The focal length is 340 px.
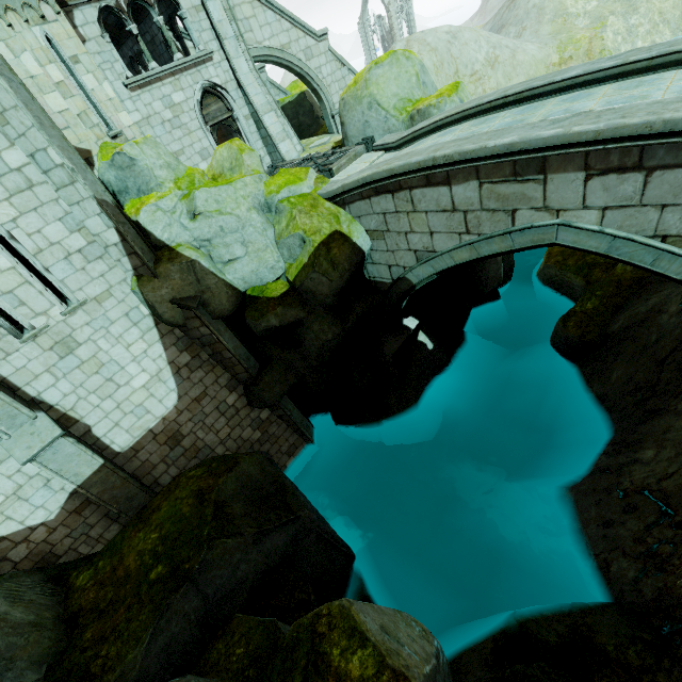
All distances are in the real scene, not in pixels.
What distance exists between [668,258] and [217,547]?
9.33 meters

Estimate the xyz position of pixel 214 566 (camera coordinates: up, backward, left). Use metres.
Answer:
(-4.48, -6.78, 2.51)

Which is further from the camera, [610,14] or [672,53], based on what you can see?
[610,14]

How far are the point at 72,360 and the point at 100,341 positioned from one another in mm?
681

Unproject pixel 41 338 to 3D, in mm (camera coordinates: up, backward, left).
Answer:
(57, -7336, 6453)

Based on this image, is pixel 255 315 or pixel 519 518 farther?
pixel 519 518

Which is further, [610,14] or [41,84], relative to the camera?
[610,14]

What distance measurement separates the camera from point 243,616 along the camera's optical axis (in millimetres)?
6250

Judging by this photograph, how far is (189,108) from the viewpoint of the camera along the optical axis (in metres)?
12.0

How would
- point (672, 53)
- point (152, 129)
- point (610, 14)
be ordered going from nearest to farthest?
point (672, 53)
point (152, 129)
point (610, 14)

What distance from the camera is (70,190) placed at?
22.9 ft

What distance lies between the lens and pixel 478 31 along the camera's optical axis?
36750 millimetres

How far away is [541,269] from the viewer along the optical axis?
14.7 metres

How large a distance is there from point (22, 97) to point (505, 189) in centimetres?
885

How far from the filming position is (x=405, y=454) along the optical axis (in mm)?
13867

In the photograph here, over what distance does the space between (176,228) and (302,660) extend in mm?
8997

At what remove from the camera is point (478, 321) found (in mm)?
16000

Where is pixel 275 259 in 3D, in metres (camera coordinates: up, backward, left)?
(2.15, -8.98, 1.73)

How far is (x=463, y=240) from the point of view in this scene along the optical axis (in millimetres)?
7129

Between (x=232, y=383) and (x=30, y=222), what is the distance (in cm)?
599

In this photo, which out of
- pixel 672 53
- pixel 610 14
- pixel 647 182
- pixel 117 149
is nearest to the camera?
pixel 647 182

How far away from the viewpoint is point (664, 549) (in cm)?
631

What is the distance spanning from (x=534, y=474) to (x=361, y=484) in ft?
20.0
